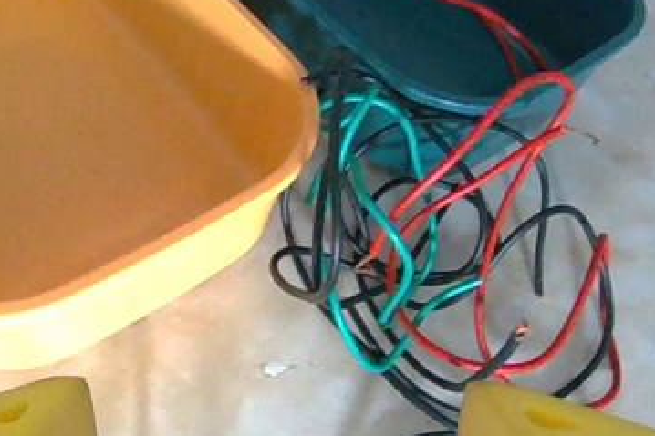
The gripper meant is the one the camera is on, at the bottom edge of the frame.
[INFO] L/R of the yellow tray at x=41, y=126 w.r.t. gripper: Left.
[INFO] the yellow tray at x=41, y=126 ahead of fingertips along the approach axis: 21.8 centimetres.
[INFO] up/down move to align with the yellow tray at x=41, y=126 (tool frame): 5.5 centimetres down.
